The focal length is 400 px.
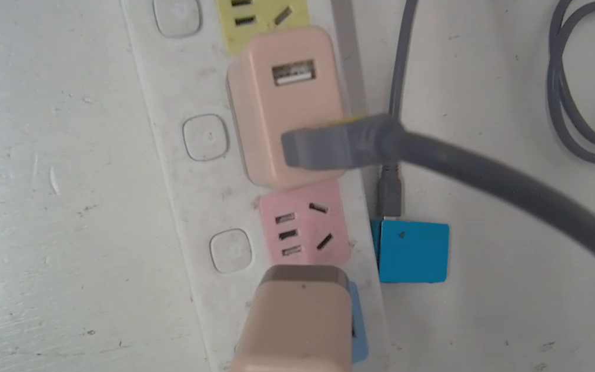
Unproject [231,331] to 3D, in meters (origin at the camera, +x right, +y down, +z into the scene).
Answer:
(-0.026, 0.055, 0.156)

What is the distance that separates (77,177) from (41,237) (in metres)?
0.029

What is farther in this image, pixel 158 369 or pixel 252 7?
pixel 158 369

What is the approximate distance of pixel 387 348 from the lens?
0.168 meters

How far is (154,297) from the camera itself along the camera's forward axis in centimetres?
18.1

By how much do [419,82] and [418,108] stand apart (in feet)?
0.042

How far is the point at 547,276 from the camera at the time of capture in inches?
10.14

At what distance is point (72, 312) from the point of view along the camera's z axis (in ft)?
0.560

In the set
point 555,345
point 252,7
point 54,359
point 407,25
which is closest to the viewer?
point 252,7

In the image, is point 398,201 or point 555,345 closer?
point 398,201

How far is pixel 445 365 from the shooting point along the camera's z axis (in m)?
0.239

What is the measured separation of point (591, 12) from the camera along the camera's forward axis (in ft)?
0.796

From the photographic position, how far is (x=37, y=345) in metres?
0.167

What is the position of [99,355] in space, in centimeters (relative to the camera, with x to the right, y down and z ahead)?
(-9.3, 7.4, 17.6)

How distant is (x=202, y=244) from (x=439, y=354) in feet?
0.534

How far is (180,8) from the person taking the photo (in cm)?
14.0

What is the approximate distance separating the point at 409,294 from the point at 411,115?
0.303 ft
